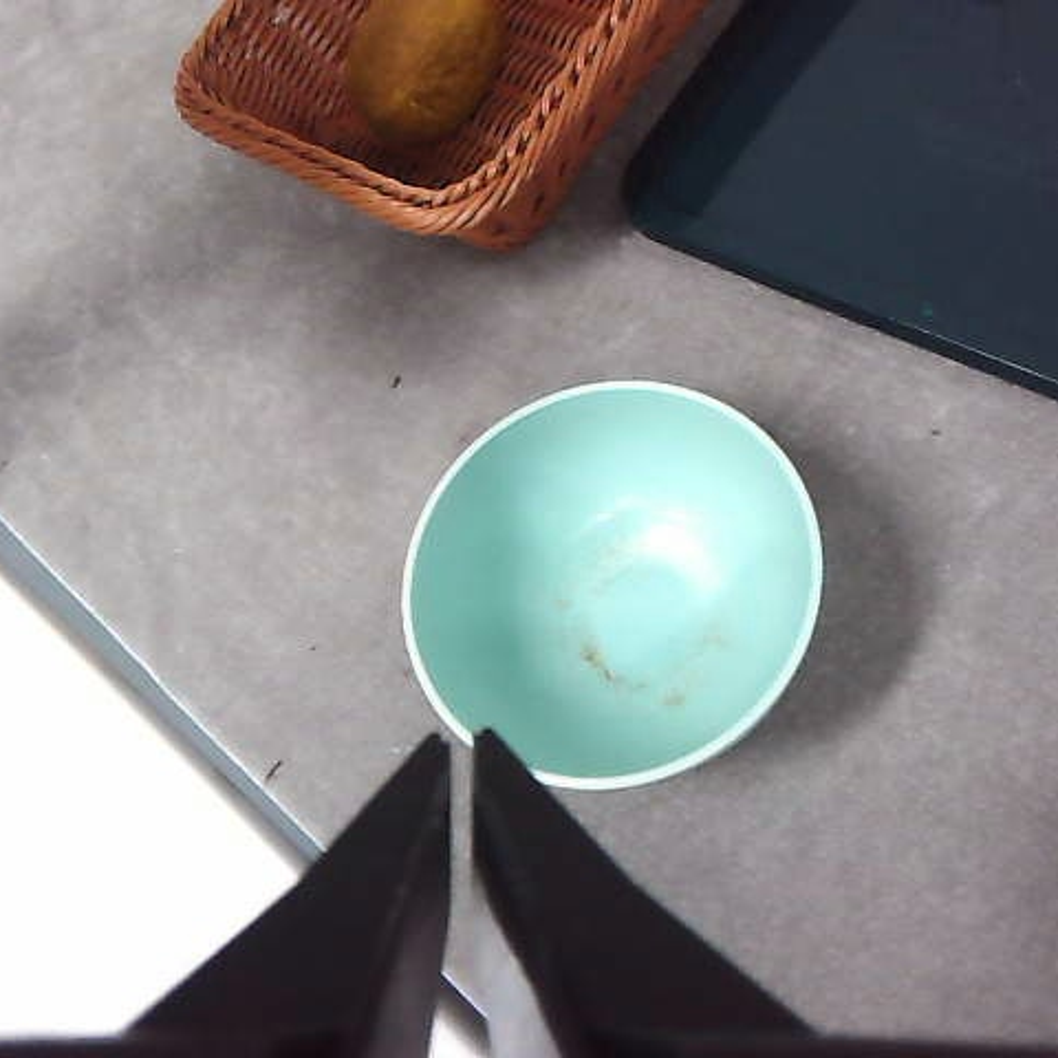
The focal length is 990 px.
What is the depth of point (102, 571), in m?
0.425
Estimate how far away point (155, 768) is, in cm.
37.8
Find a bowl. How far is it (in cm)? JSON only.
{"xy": [611, 567], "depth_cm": 32.8}
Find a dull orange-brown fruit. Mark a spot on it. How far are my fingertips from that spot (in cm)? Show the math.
Where the fingertips would meet: at (464, 764), depth ≈ 12.3 cm
Dull orange-brown fruit: at (422, 65), depth ≈ 38.6 cm
Ahead = object depth - fingertip depth = 38.6 - 12.3 = 26.3 cm
Right of the fingertips ≈ -1.4 cm
Down from the fingertips ≈ -20.8 cm
Total distance = √(ahead² + right² + down²) = √(26.3² + (-1.4)² + (-20.8)²) = 33.6 cm
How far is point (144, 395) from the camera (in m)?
0.454
